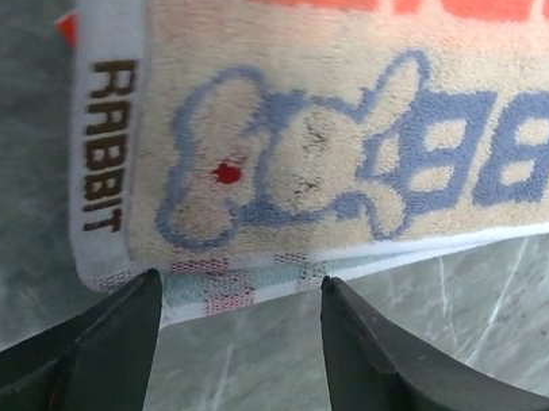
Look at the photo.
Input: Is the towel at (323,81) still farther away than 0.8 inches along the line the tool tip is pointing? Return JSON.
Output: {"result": true}
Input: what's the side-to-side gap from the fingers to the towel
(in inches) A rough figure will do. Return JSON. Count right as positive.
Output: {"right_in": 1}
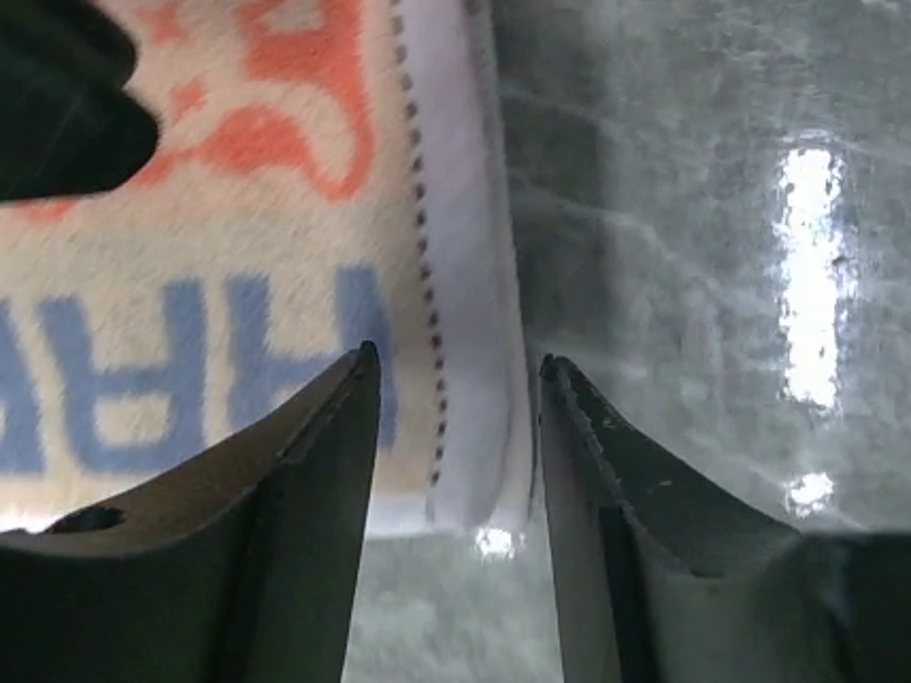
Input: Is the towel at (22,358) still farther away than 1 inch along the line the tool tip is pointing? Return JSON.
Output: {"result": false}
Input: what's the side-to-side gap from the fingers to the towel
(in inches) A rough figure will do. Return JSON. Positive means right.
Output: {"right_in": -4}
